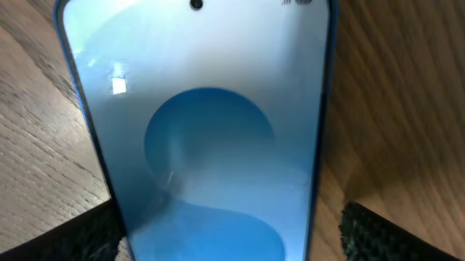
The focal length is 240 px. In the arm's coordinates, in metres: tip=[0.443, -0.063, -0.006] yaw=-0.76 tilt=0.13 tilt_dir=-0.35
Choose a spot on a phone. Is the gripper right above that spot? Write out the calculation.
Phone: pixel (200, 72)
Spot straight below the gripper: (231, 213)
Gap right in the picture ~ -0.009 m
Gap up in the picture ~ 0.056 m
Picture right, in the arm's axes = (cos(yaw), sin(yaw)) = (cos(-0.76), sin(-0.76)) = (0.725, -0.689)
Picture up, in the arm's axes = (-sin(yaw), cos(yaw)) = (0.689, 0.725)
Move = gap right * picture right + gap up * picture up = -0.009 * (0.725, -0.689) + 0.056 * (0.689, 0.725) = (0.032, 0.047) m
Target = tip + move = (0.443, -0.063) + (0.032, 0.047) = (0.475, -0.016) m
Distance to move = sqrt(0.032**2 + 0.047**2) = 0.057 m
Lined up (within 0.02 m)? 0.057 >= 0.02, so no
